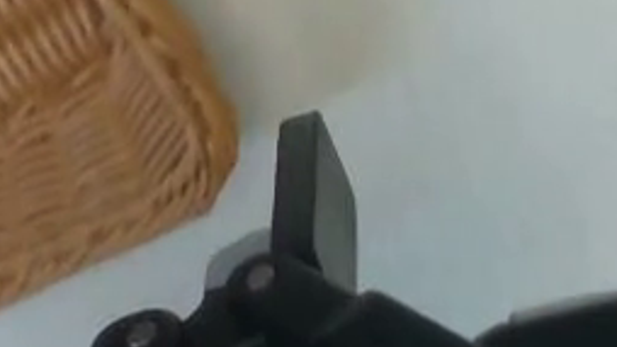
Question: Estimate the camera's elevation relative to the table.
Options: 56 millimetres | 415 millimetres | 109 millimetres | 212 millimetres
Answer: 415 millimetres

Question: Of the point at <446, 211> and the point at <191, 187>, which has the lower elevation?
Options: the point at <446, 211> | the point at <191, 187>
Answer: the point at <446, 211>

